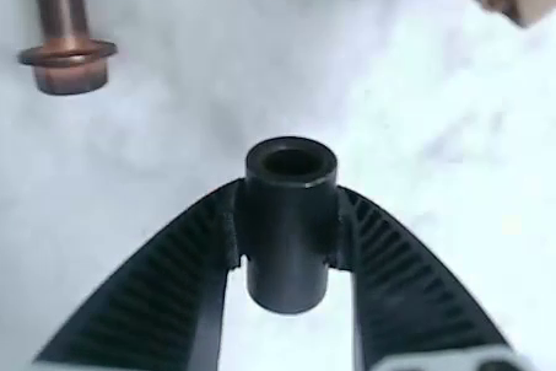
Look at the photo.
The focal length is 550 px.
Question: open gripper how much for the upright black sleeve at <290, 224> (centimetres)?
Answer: 2.3 cm.

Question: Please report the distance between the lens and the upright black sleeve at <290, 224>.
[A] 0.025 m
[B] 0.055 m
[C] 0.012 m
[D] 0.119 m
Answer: [D] 0.119 m

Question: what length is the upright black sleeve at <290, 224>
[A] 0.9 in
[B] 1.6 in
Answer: [B] 1.6 in

